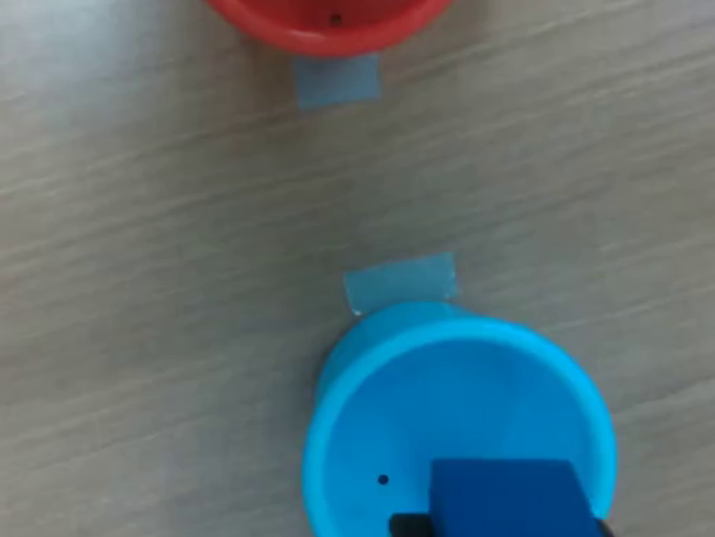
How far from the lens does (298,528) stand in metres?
0.340

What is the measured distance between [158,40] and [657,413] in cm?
24.7

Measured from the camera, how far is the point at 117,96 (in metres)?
0.307

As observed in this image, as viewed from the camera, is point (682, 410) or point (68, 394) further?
point (682, 410)

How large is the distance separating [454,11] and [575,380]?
0.145 metres

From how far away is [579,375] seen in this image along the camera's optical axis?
10.40 inches

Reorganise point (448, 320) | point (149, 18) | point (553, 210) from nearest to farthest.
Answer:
point (448, 320), point (149, 18), point (553, 210)

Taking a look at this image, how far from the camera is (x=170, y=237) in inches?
12.47

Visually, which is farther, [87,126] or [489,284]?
[489,284]

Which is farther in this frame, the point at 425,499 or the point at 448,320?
the point at 425,499

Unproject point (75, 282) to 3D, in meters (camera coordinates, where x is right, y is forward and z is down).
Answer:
(-0.108, 0.315, 0.005)

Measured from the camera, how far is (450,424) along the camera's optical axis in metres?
0.334

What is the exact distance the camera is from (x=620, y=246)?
336mm

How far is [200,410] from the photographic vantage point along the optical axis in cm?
32.8

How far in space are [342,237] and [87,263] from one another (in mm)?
98

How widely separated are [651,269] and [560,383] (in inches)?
3.60

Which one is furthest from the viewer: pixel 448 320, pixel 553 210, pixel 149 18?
pixel 553 210

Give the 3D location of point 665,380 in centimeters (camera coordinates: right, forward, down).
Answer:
(12.6, 34.7, 4.6)

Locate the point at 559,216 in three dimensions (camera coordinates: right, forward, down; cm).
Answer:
(7.9, 33.2, -2.1)

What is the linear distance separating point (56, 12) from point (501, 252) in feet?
0.621

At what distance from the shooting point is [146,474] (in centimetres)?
32.9

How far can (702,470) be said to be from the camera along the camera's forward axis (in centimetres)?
35.5

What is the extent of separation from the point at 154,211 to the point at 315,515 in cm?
13.0
